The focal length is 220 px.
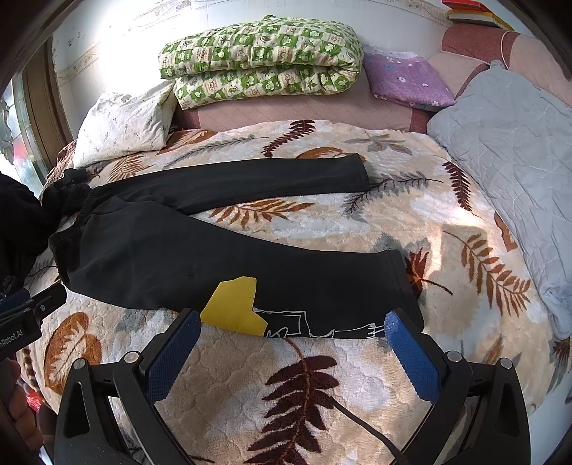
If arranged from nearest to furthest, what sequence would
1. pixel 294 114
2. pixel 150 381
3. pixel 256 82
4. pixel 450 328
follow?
1. pixel 150 381
2. pixel 450 328
3. pixel 256 82
4. pixel 294 114

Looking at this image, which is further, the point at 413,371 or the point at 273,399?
the point at 273,399

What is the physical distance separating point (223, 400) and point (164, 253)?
175mm

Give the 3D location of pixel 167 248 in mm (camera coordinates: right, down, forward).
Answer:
(-149, 2, 235)

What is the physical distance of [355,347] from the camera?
17.1 centimetres

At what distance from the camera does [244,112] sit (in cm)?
50.7

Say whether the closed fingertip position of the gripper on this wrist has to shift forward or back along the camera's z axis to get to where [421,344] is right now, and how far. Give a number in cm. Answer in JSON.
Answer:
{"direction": "back", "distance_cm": 5.7}

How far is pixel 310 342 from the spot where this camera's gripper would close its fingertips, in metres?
0.07

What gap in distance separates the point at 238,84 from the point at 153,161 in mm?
274

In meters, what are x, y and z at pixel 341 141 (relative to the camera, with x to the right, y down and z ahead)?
(0.110, -0.234, 0.448)

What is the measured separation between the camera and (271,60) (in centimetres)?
34.5

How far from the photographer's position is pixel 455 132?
0.38 m

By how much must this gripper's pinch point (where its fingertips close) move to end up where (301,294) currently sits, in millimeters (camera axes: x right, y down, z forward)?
(8, 9, 75)

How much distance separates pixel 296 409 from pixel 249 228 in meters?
0.21

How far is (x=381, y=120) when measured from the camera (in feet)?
1.66

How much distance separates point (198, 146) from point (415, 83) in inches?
23.80

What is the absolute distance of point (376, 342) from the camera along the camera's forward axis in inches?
6.76

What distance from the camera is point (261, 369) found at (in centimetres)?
16.1

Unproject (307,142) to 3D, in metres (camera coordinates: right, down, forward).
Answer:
(0.033, -0.224, 0.442)

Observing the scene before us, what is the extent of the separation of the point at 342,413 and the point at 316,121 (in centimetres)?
59.1

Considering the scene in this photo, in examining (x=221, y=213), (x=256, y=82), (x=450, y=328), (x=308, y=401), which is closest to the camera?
(x=308, y=401)

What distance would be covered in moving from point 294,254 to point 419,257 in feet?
0.50

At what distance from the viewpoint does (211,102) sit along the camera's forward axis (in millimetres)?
467

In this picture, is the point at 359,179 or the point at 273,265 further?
the point at 359,179

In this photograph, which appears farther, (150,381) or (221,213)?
(221,213)

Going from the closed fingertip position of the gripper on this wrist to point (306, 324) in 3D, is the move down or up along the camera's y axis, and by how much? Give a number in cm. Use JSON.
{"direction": "down", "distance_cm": 3.0}

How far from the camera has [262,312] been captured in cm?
19.0
